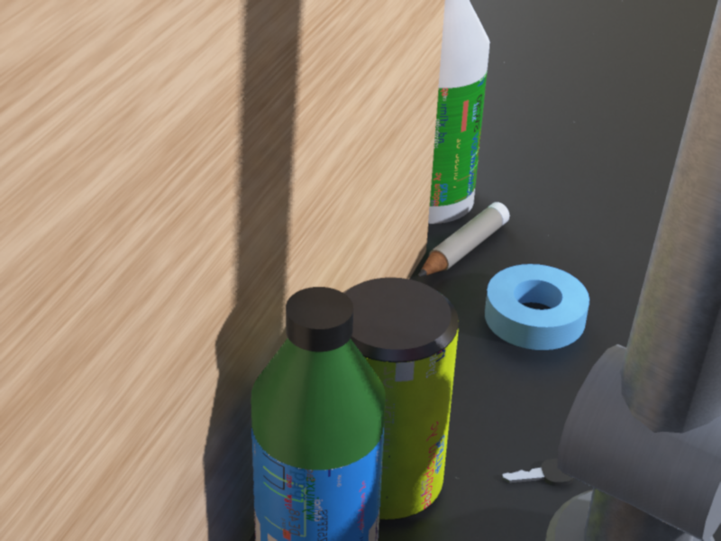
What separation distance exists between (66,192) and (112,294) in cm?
5.8

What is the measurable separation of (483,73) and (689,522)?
0.40 metres

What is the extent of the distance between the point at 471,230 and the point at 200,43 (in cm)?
43.4

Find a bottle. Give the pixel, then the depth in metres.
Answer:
(317,428), 0.549 metres

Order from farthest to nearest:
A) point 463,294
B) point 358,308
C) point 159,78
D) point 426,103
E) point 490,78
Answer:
1. point 490,78
2. point 463,294
3. point 426,103
4. point 358,308
5. point 159,78

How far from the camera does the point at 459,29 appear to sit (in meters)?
0.82

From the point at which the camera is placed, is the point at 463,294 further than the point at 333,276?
Yes

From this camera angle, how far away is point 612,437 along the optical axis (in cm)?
55.1

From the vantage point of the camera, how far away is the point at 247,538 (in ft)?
2.15

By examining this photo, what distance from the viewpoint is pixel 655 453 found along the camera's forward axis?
0.54 metres

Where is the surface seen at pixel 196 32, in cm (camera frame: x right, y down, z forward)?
(-6.0, -8.8, 45.3)

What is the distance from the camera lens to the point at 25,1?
0.35 m

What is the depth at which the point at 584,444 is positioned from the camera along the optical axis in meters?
0.56

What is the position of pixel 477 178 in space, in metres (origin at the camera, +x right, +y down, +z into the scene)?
(0.090, -0.070, 0.951)

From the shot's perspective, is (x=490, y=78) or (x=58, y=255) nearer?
(x=58, y=255)

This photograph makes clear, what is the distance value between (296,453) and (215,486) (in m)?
0.06

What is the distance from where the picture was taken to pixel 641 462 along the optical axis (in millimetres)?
545

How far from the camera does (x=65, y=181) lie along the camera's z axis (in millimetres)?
393
